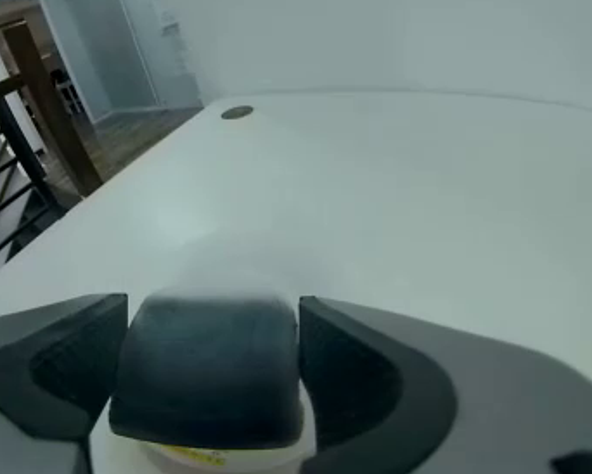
Q1. Is the distance from the camera to the spot at pixel (364, 234) smaller than the distance from the camera to the spot at pixel (324, 68)?
A1. yes

Q2. For this image, determine the depth of the spot at pixel (326, 256). Report lengths in mm.
A2. 224 millimeters

Q3. Depth of the spot at pixel (163, 37) from the viewer (mm)?
A3. 2372 millimeters

Q4. Less than 700 millimeters from the camera: is that where the spot at pixel (198, 63) is?
A4. yes

Q5. The spot at pixel (383, 265) vs the spot at pixel (350, 218): is the first one nearer the camera?
A5. yes

